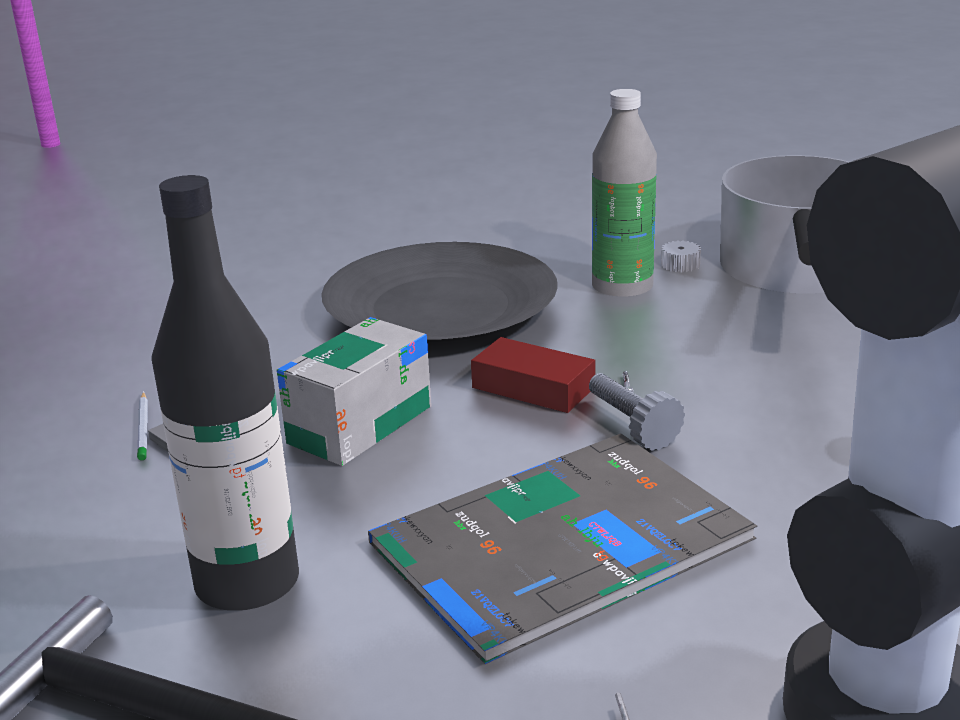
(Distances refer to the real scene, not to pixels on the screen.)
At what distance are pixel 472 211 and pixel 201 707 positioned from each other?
901mm

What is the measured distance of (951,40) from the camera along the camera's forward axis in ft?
7.22

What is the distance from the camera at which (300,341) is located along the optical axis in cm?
123.0

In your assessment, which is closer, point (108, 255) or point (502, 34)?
point (108, 255)

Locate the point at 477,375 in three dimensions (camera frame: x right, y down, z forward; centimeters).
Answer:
(-0.2, 1.4, 112.0)

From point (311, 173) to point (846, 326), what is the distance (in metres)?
0.80

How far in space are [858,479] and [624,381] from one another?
46.8 centimetres

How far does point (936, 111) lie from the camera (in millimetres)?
1828

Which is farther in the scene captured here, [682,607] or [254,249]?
[254,249]

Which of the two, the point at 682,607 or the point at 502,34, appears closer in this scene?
the point at 682,607

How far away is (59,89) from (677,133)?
43.12 inches

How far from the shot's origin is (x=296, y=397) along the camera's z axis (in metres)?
1.02

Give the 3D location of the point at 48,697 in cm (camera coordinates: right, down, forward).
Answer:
(-27.8, 21.7, 78.9)

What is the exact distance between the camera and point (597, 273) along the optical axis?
130.0 centimetres

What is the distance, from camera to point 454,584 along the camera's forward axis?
2.809 feet

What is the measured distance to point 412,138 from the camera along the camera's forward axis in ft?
5.95

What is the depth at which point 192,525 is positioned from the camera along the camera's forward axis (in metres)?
0.83
